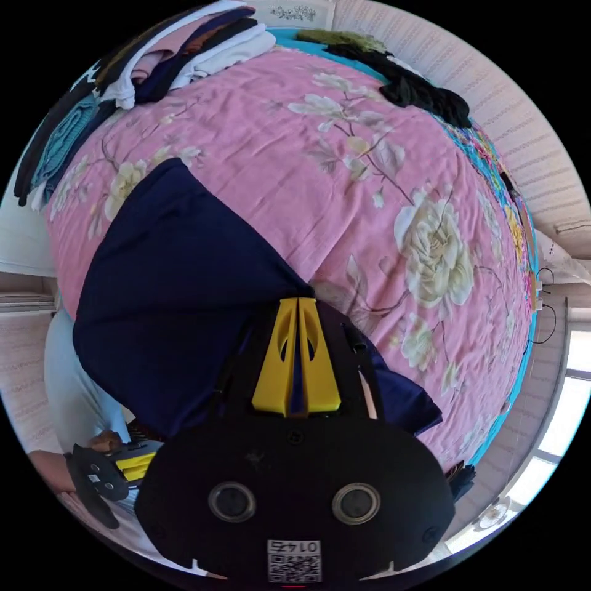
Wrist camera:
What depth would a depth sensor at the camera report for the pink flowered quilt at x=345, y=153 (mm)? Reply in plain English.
Roughly 179 mm from the viewpoint.
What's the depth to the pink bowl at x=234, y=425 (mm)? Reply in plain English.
I can't find the pink bowl in this picture.
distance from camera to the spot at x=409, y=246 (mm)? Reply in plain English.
Estimated at 191 mm.
